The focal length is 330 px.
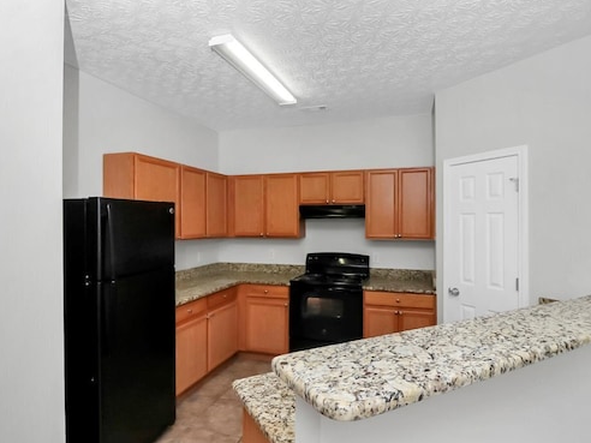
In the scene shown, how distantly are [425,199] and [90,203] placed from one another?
118 inches

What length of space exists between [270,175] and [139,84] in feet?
5.51

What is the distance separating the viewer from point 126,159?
106 inches

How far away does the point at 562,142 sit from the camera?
2.07 meters

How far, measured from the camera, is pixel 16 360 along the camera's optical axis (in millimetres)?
1503

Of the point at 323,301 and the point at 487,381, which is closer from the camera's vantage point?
the point at 487,381

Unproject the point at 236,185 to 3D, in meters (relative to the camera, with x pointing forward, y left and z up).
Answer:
(4.12, 0.75, 0.46)

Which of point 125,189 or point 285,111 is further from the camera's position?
point 285,111

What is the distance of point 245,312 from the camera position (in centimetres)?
378

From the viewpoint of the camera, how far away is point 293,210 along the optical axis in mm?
3915

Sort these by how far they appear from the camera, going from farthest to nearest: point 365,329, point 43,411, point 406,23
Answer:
point 365,329 → point 406,23 → point 43,411

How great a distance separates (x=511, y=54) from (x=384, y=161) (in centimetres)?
175

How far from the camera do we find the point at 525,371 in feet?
3.09

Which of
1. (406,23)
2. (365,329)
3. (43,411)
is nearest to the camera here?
(43,411)

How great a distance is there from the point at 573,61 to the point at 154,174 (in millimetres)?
3190

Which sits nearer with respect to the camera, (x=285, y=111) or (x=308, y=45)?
(x=308, y=45)

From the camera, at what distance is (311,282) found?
348 centimetres

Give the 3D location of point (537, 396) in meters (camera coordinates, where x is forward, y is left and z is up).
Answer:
(0.98, -0.74, -0.53)

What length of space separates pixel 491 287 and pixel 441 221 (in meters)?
0.71

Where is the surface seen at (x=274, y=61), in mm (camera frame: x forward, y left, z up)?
(2431, 155, 1195)

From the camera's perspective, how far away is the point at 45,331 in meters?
1.63

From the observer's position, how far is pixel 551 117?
212 centimetres

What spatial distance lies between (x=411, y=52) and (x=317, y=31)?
708mm
